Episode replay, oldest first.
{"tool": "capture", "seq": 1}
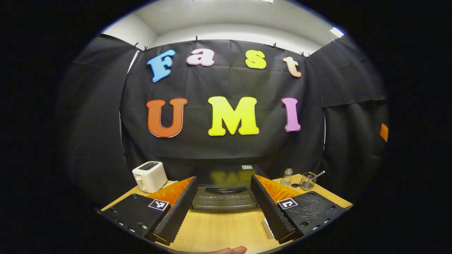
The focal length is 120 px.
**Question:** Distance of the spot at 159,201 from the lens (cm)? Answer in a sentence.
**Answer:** The distance from the camera to the spot at 159,201 comes out to 6.3 cm.

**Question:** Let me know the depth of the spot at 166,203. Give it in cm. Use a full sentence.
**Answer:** In camera coordinates, the spot at 166,203 has a depth of 6.4 cm.

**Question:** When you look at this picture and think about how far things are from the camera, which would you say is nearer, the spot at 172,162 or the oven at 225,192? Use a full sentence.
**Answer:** In the depth comparison of the spot at 172,162 and the oven at 225,192, the closer one is the oven at 225,192.

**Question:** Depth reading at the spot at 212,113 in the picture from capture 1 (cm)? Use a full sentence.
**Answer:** The range from the camera to the spot at 212,113 in the picture from capture 1 is 72.7 cm.

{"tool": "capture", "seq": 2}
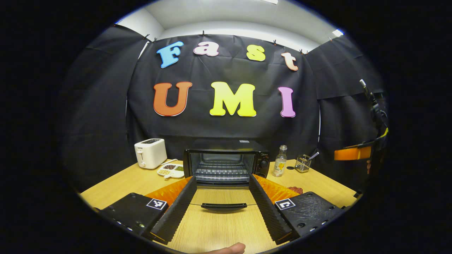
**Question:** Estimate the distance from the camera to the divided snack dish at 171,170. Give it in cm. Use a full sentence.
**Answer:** From the lens, the divided snack dish at 171,170 is about 50.1 cm away.

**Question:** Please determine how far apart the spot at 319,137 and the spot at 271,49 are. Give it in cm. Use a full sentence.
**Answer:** Measured in 3D, the distance from the spot at 319,137 to the spot at 271,49 is 112.7 cm.

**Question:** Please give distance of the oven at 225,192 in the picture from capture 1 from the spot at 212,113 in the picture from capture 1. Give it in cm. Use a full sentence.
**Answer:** Measured point to point, the oven at 225,192 in the picture from capture 1 and the spot at 212,113 in the picture from capture 1 are 54.9 cm apart.

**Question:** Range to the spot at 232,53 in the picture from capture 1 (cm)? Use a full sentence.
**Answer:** The camera sees the spot at 232,53 in the picture from capture 1 at a depth of 77.3 cm.

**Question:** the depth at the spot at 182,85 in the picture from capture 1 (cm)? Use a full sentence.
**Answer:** The distance from the camera to the spot at 182,85 in the picture from capture 1 comes out to 71.8 cm.

